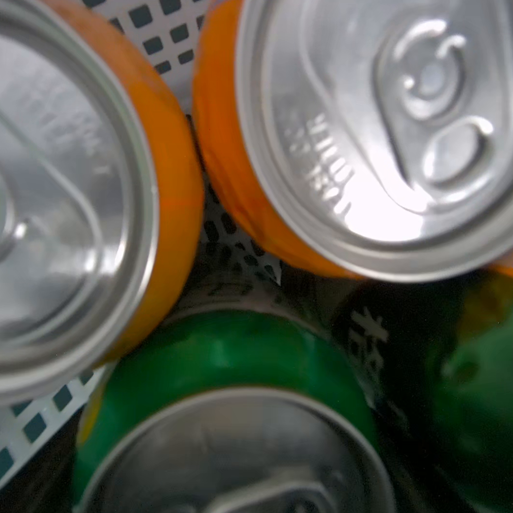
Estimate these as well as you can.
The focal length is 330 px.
Where does the green can at (469, 350) sit, left or right, with respect to the gripper? Answer in JSON.
Answer:
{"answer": "right"}
Up or down relative to the camera picture to get the arm pointing at the green can at (469, 350)? Answer in JSON.
Answer:
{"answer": "up"}
